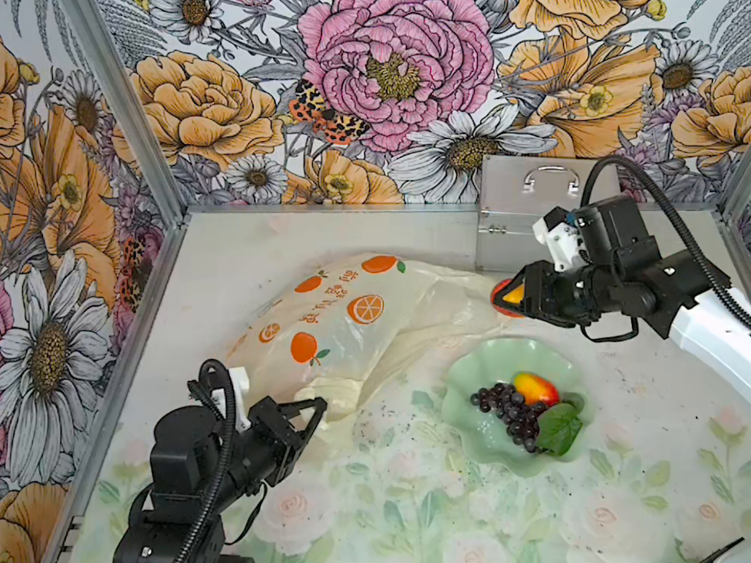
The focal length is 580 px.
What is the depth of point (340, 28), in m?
0.985
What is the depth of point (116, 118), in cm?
106.1
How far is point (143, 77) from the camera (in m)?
1.049
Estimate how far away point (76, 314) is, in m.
0.937
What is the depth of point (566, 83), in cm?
106.8
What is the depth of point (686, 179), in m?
1.246
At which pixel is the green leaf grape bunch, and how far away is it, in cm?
(548, 428), 84.8 cm
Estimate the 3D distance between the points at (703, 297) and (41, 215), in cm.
88.5
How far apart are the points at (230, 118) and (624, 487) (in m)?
0.945
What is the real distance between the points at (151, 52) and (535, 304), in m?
0.809
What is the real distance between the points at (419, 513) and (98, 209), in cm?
73.8
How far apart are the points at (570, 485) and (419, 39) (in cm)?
76.1
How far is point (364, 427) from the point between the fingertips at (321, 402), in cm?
20.1
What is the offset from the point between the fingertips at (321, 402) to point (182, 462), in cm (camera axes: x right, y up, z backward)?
-8.9, -0.5, 21.2
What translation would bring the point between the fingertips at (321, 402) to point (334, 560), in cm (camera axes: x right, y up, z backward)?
0.7, -23.0, -5.2
